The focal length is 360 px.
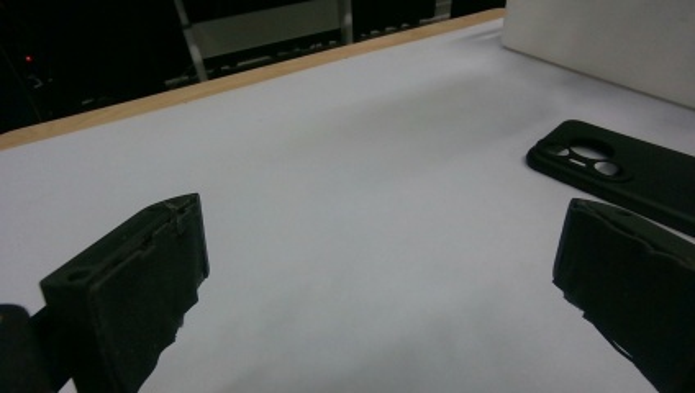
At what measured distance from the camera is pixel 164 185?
0.872 ft

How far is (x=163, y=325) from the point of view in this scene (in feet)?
0.238

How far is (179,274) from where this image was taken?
7.8 centimetres

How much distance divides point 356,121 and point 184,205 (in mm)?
256

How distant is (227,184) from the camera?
26.3 cm

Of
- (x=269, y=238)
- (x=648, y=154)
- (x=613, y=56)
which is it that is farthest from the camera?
(x=613, y=56)

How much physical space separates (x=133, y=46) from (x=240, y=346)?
1.628 m

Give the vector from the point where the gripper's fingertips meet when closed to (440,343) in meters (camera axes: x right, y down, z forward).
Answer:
(0.033, 0.062, 0.053)

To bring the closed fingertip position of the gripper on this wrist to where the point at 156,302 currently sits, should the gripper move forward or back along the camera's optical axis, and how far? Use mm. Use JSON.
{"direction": "back", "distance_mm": 42}

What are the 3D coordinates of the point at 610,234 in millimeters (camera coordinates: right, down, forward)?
(56, 8, 75)

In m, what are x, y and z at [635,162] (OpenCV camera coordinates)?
(0.200, -0.023, 0.243)

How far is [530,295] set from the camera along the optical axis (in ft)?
0.596

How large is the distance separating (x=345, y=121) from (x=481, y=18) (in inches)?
14.56

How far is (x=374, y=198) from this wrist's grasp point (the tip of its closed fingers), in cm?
13.1

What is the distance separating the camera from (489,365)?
0.512 ft

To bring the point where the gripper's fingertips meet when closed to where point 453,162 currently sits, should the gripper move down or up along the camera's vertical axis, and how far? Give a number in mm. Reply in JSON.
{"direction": "up", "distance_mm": 32}

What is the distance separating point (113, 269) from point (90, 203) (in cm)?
24.1

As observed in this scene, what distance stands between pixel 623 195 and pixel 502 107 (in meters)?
0.141

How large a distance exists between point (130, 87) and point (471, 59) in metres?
1.631

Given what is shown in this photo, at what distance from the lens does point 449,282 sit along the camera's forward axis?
190mm

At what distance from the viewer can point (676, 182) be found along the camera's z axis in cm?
22.7

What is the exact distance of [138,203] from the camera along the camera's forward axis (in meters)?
0.251

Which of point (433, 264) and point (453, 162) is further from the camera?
point (453, 162)

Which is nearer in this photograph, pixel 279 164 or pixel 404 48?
pixel 279 164

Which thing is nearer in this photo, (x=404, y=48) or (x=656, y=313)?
(x=656, y=313)

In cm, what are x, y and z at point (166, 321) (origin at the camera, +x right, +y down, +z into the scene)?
(-3.7, 2.6, 7.3)

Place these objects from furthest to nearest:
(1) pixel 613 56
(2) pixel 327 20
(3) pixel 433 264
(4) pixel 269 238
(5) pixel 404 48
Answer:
1. (2) pixel 327 20
2. (5) pixel 404 48
3. (1) pixel 613 56
4. (4) pixel 269 238
5. (3) pixel 433 264
